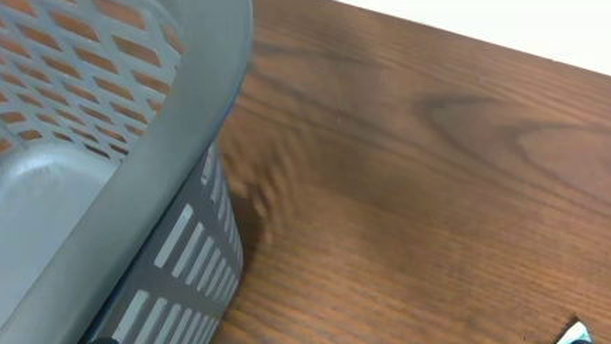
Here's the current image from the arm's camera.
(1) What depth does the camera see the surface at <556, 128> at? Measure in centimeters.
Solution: It's roughly 42.9cm from the lens.
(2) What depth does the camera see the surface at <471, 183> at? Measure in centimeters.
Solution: It's roughly 41.0cm from the lens.
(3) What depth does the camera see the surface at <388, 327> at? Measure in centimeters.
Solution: It's roughly 36.1cm from the lens.
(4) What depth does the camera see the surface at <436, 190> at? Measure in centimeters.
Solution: It's roughly 40.9cm from the lens.
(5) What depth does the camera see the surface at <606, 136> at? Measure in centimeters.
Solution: It's roughly 42.3cm from the lens.
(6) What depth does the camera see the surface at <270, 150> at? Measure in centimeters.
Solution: It's roughly 43.5cm from the lens.
